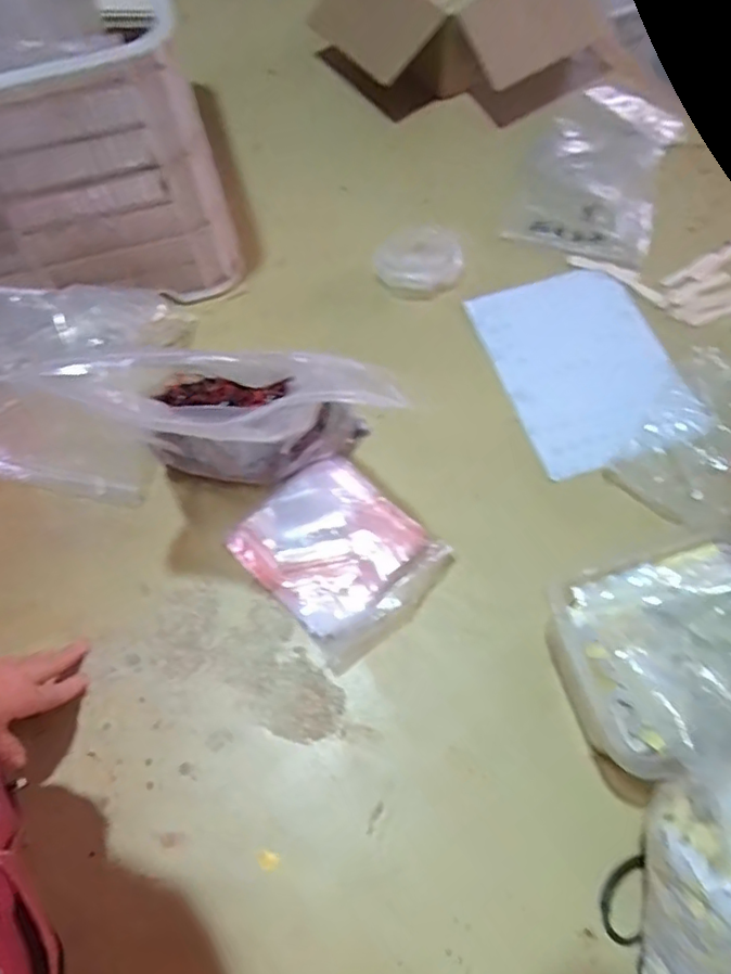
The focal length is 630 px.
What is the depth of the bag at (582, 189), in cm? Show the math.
Opposite edges: (618, 86), (568, 255)
Physical span ≈ 25.1 cm
Span in pixels = √((618 - 568)² + (255 - 86)²) = 176 px
Distance = focal length · physical span / span in pixels = 630 · 25.1 / 176 = 89.8 cm
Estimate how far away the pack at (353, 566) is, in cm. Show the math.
Opposite edges: (280, 484), (402, 624)
Physical span ≈ 19.4 cm
Span in pixels = √((402 - 280)² + (624 - 484)²) = 186 px
Distance = focal length · physical span / span in pixels = 630 · 19.4 / 186 = 65.7 cm
